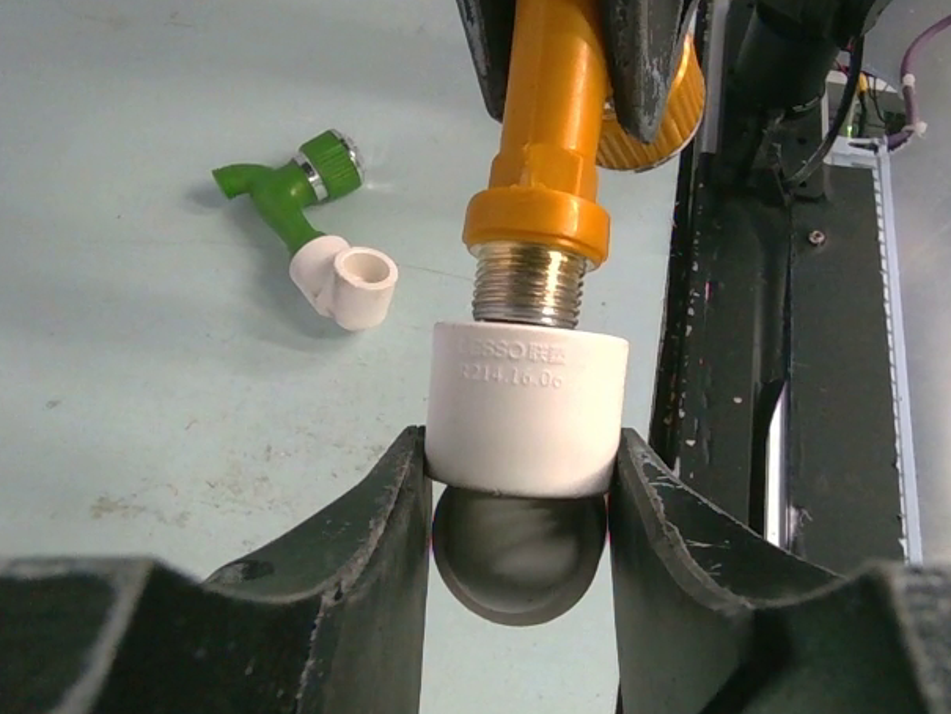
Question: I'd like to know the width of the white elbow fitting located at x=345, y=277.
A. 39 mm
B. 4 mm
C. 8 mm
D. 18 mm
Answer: A

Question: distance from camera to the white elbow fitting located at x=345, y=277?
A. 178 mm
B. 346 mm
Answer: B

